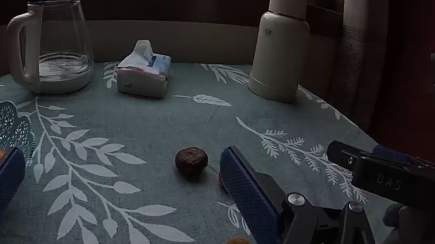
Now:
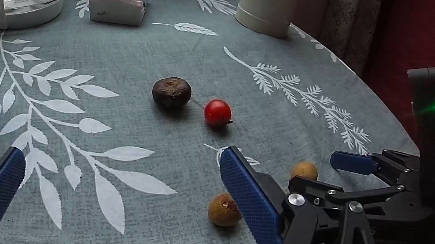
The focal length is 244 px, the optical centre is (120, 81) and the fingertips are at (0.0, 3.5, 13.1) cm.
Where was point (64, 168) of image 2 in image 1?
[102, 221]
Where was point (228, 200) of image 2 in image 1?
[236, 243]
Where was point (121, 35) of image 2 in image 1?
[146, 107]
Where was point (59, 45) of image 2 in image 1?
[92, 115]
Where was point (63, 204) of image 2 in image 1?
out of view
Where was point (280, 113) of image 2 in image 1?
[285, 173]
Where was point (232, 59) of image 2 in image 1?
[244, 128]
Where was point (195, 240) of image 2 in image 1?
out of view
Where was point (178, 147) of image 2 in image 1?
[196, 205]
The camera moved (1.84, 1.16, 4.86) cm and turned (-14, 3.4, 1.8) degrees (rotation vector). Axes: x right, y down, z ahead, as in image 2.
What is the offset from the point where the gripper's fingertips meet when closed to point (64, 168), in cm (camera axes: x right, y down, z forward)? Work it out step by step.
In image 1: (102, 221)
Lens distortion: too large to triangulate
Estimated depth ≈ 18.4 cm
Right of the camera ≈ -4.5 cm
Down from the camera ≈ 7.0 cm
From the fingertips = (right, down, depth) - fingertips = (-4.5, 7.0, 18.4) - (0.0, 3.5, 13.1) = (-4.5, 3.5, 5.3) cm
Is that point where the fingertips would close? no
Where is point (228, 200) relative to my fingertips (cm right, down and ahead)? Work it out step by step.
In image 1: (236, 243)
Lens distortion: too large to triangulate
Estimated depth ≈ 14.0 cm
Right of the camera ≈ 7.3 cm
Down from the camera ≈ 8.1 cm
From the fingertips = (right, down, depth) - fingertips = (7.3, 8.1, 14.0) - (0.0, 3.5, 13.1) = (7.3, 4.6, 0.9) cm
Is that point where the fingertips would close? no
